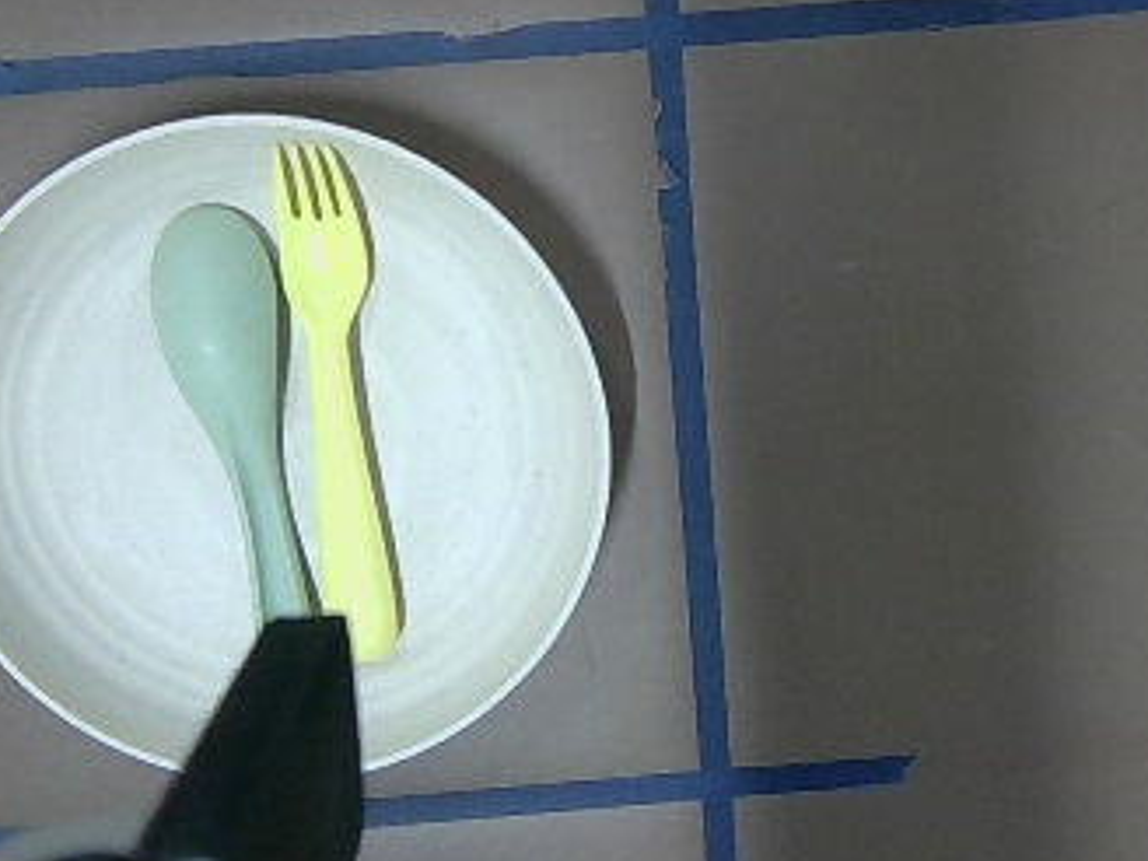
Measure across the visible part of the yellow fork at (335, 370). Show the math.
Actual size ~ 15.8 cm
Edge pixels: (315, 145), (361, 658)
Size in the image = sqrt((361 - 315)**2 + (658 - 145)**2) = 515 px
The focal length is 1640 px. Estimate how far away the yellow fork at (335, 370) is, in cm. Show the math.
Depth = focal length * actual size / size in the image = 1640 * 15.8 / 515 = 50.3 cm
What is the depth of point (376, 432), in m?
0.500
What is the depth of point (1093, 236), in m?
0.495
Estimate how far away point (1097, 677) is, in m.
0.521
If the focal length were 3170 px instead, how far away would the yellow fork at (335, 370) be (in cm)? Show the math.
Depth = focal length * actual size / size in the image = 3170 * 15.8 / 515 = 97.3 cm
